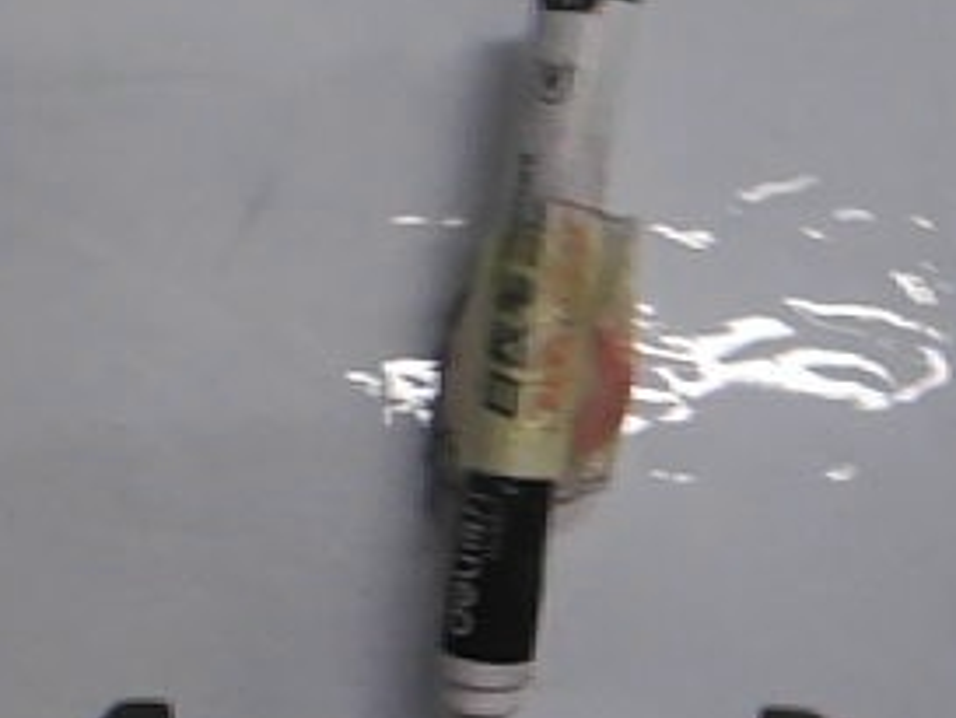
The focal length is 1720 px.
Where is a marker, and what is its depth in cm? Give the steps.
Pixel: (520, 373)
Endpoints: (448, 369), (582, 399)
Size in pixels = sqrt((582 - 448)**2 + (399 - 369)**2) = 137 px
Actual size ~ 2.0 cm
Distance = focal length * actual size / size in pixels = 1720 * 2.0 / 137 = 25.1 cm
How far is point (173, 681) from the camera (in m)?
0.269
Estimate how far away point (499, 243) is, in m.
0.252
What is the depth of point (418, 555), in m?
0.272
